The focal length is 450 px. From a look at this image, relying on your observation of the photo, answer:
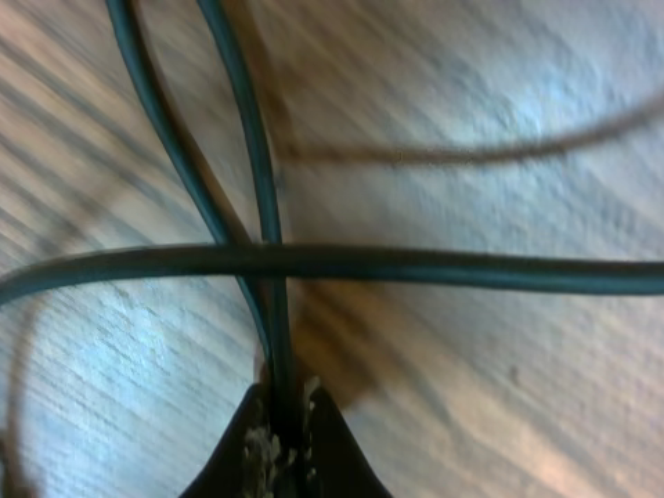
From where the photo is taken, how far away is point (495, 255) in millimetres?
85

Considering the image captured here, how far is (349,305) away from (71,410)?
0.069 meters

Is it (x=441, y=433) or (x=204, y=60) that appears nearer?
(x=204, y=60)

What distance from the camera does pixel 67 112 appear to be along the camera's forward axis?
76 millimetres

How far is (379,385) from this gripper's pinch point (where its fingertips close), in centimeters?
1.9

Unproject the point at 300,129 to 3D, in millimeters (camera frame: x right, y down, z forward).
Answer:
(-6, -21, 77)

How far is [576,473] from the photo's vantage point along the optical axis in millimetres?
104

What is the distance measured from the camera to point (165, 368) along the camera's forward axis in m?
0.095

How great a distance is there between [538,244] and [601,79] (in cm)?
2.9

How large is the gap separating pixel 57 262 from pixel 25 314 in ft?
0.053

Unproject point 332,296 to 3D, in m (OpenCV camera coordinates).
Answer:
(0.000, 0.009, 0.088)

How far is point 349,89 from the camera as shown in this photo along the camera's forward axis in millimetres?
75

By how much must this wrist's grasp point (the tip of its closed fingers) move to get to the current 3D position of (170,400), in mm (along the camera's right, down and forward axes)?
(-28, 0, 3)

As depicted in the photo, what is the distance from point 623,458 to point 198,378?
94 mm

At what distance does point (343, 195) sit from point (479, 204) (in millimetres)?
24

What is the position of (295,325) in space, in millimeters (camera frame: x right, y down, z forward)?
(-8, 15, 90)

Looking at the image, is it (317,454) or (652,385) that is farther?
(652,385)

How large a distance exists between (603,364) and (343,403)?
0.053 m

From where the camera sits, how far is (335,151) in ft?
0.259

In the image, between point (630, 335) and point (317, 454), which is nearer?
point (317, 454)

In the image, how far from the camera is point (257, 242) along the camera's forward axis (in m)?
0.082

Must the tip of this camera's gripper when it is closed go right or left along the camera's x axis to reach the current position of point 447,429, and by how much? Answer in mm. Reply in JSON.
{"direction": "right", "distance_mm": 34}

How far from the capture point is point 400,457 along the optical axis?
0.103m

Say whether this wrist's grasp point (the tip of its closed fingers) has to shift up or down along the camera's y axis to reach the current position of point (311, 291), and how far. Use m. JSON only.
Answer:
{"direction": "up", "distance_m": 0.026}

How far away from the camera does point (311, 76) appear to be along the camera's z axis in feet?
0.244
